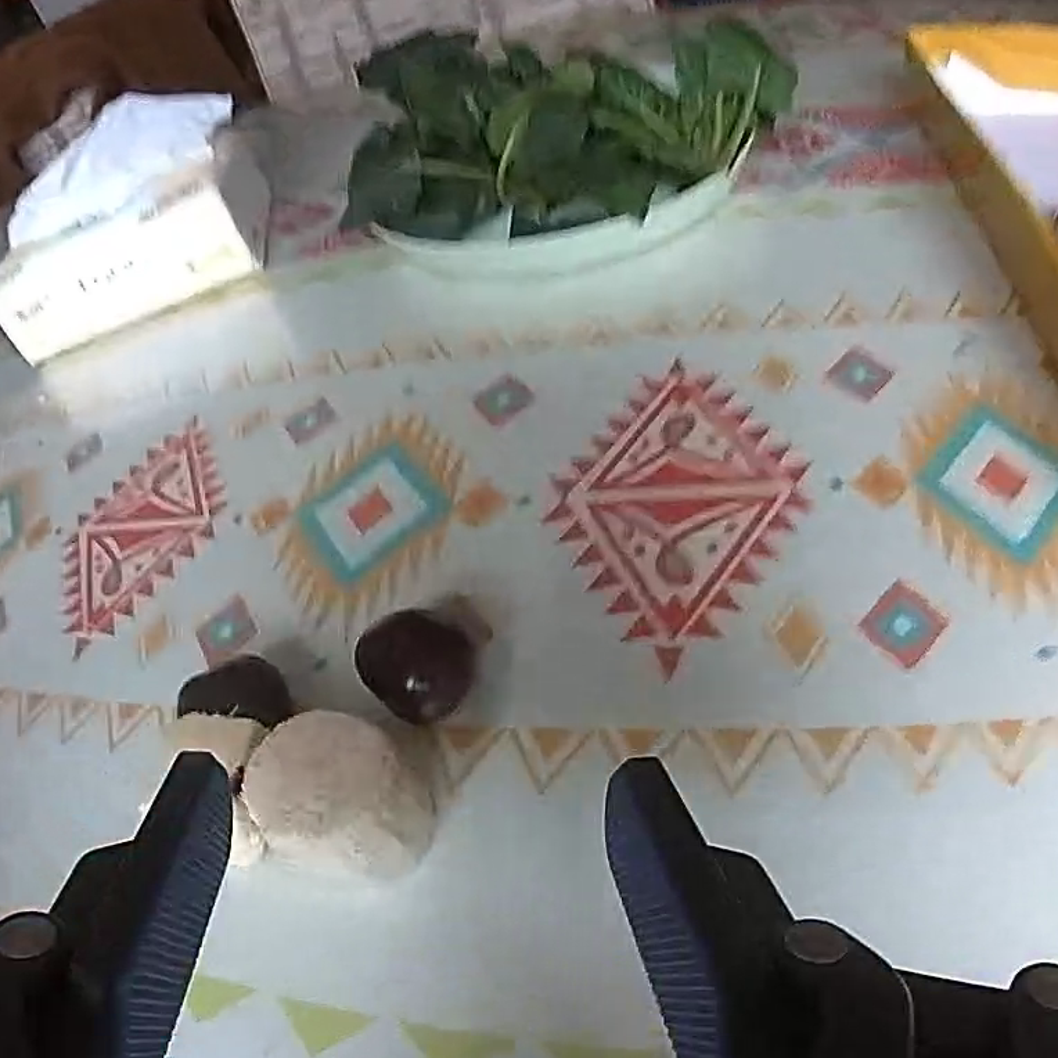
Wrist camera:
Q1. Using the wrist camera's axes, express the position of the dark round fruit seen at x=414, y=661 relative to the tissue box seen at x=191, y=230 as left/right, up/down and forward/back distances. Give it in centimeters.
A1. 10.3 cm right; 17.4 cm down; 17.5 cm back

Q2. Does the dark round fruit seen at x=414, y=661 measure less than 4 cm in width?
A2. yes

